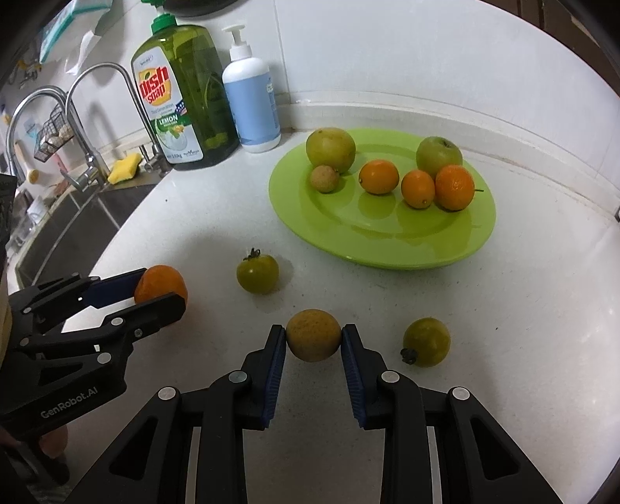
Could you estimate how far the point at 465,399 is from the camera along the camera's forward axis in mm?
55

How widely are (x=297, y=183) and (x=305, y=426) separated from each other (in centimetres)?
19.9

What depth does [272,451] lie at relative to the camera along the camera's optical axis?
0.326 ft

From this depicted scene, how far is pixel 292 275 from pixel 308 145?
132 millimetres

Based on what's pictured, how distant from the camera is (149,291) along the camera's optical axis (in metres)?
0.129

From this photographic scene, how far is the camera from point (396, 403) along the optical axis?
60mm

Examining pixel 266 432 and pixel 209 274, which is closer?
pixel 266 432

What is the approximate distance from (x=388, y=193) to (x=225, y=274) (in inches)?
6.34

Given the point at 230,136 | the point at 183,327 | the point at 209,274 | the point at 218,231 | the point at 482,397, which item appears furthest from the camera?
the point at 230,136

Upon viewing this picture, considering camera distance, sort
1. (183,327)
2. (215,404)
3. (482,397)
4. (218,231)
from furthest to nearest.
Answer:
(218,231)
(183,327)
(482,397)
(215,404)

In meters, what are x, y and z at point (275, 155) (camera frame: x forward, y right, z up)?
(0.299, -0.046, 0.128)

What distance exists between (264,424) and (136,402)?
138mm

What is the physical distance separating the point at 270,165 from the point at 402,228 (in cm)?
18.1

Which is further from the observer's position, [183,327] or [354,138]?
[354,138]

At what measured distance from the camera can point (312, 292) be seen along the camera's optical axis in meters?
0.164

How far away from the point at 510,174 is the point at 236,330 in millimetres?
385

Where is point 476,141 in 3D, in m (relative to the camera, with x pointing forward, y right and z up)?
(0.264, 0.243, 0.167)

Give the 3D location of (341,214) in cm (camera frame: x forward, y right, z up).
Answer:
(20.2, 2.7, 3.2)

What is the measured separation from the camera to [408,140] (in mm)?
261

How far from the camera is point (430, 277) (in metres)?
0.160

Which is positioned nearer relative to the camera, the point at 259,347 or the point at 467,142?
the point at 259,347

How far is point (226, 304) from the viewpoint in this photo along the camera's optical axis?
165mm

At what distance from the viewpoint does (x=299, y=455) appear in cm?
9.7
